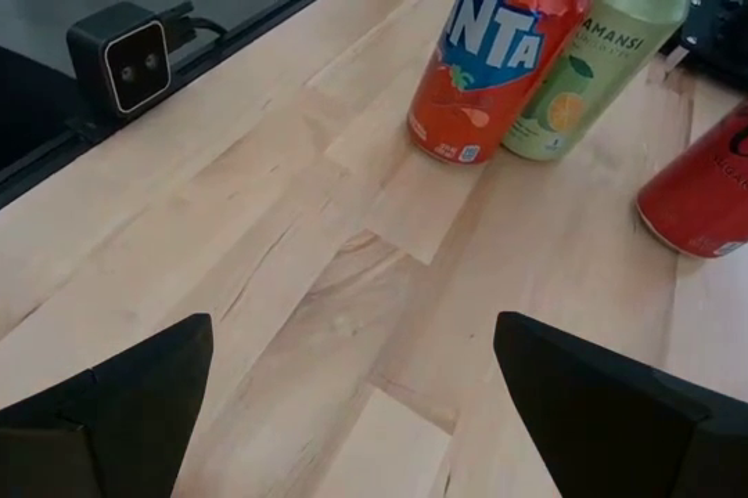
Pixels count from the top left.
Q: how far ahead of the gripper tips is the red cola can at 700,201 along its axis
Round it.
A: 17 centimetres
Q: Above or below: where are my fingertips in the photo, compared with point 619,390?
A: above
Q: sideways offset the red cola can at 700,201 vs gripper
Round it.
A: 23 centimetres right
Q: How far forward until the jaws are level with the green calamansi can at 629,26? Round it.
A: 16 centimetres
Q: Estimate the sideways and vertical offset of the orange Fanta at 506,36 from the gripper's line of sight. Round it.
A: 9 centimetres right, 8 centimetres up
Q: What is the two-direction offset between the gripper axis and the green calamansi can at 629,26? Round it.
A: 15 centimetres right, 8 centimetres up
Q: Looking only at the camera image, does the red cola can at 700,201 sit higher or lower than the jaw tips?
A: higher
